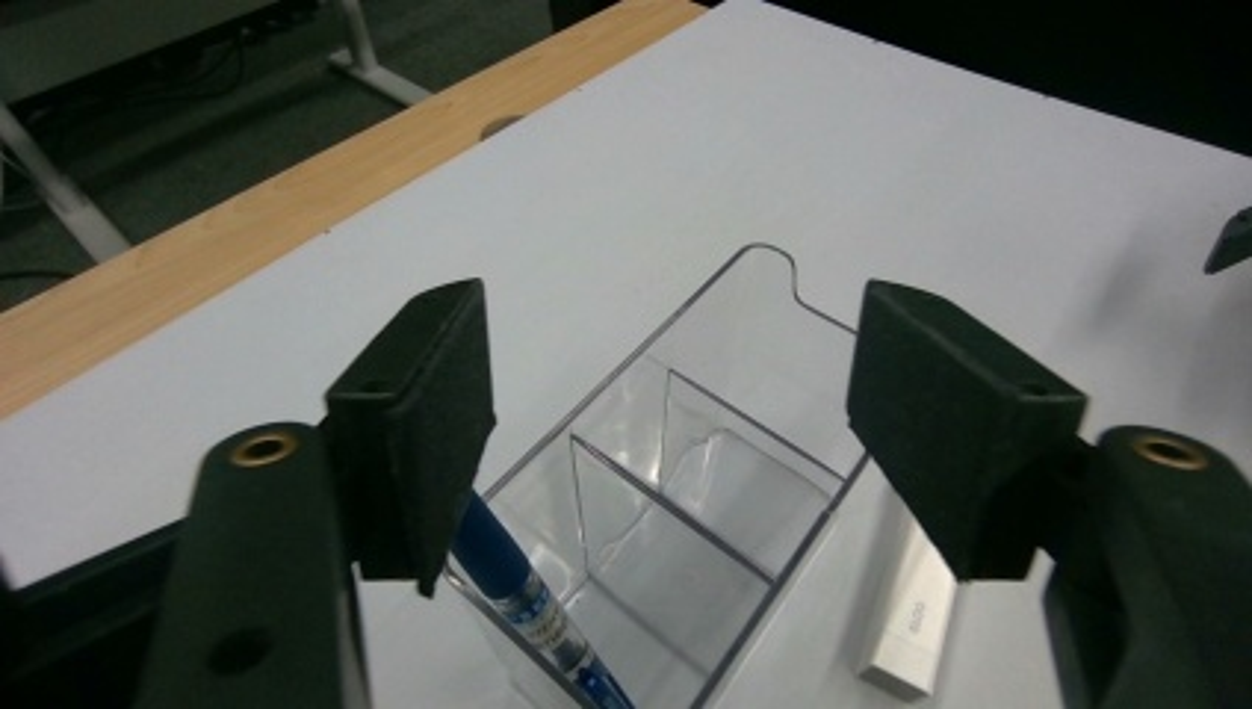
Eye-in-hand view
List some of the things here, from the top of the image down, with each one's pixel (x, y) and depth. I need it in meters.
- clear plastic organizer: [772, 429]; 0.272 m
- blue pen: [482, 545]; 0.125 m

